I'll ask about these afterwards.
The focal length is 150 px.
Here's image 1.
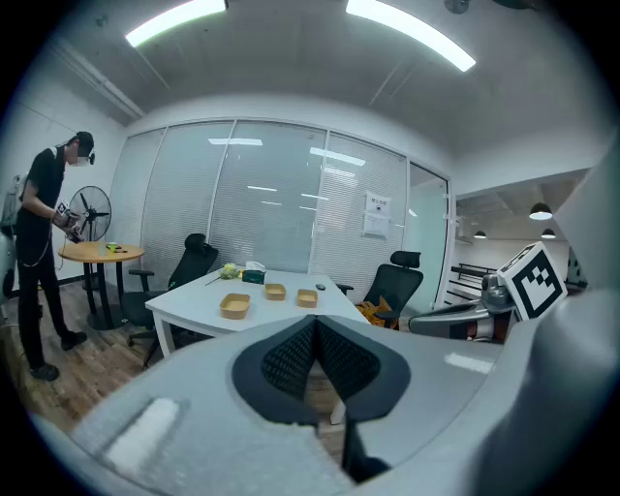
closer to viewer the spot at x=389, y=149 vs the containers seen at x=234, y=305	The containers seen at x=234, y=305
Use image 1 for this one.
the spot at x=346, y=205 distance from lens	4.9 feet
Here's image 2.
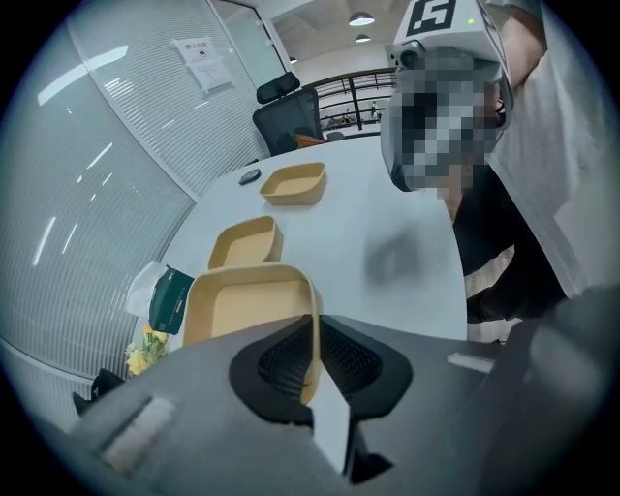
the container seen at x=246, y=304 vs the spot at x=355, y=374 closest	The spot at x=355, y=374
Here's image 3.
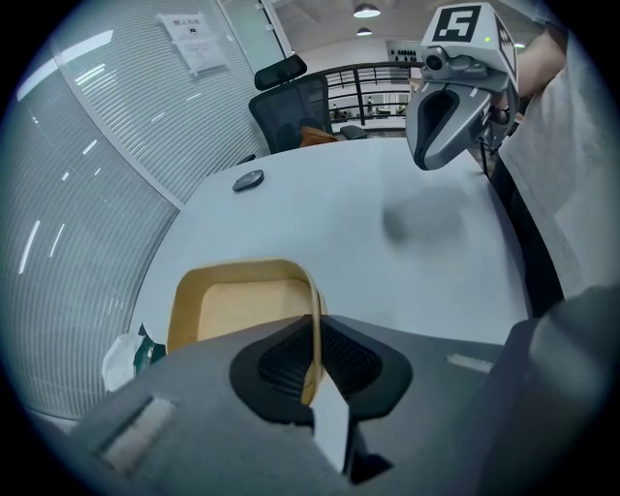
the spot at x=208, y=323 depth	0.5 feet
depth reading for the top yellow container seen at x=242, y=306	0.5 feet
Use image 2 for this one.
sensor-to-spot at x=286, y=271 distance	0.5 feet
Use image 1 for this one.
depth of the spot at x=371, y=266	5.1 feet
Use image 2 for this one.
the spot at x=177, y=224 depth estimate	1.9 feet
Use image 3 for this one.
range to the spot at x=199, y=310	0.5 feet
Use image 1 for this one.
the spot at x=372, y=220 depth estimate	5.1 feet
